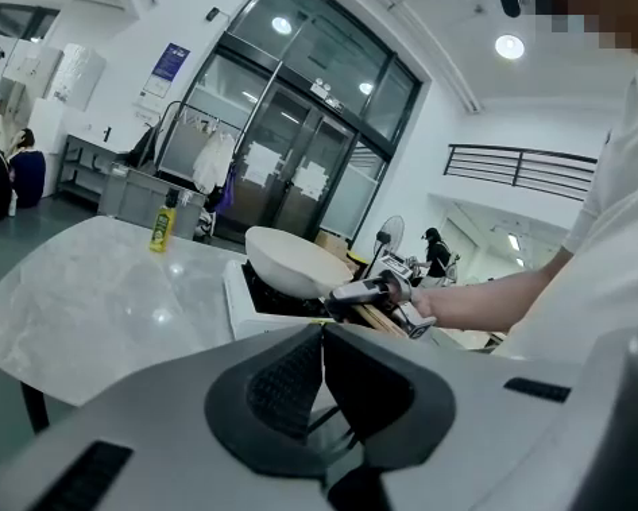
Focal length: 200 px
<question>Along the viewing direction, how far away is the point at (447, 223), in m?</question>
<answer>4.621</answer>
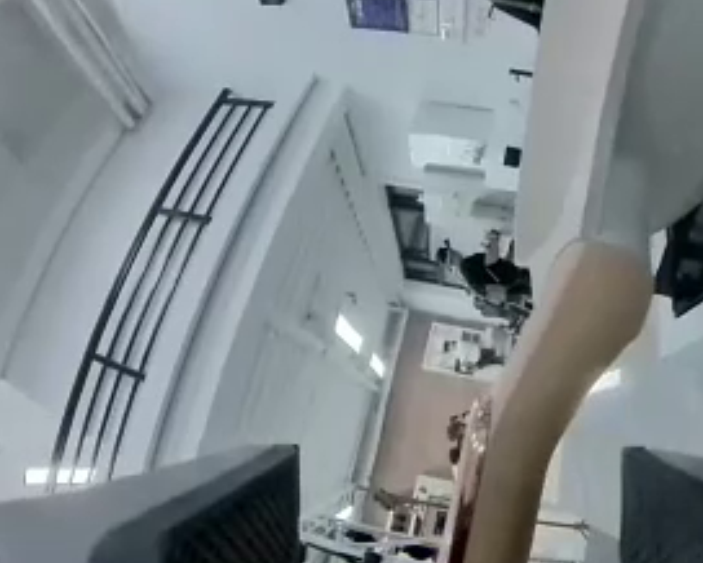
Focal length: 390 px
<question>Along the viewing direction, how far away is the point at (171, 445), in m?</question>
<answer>2.475</answer>
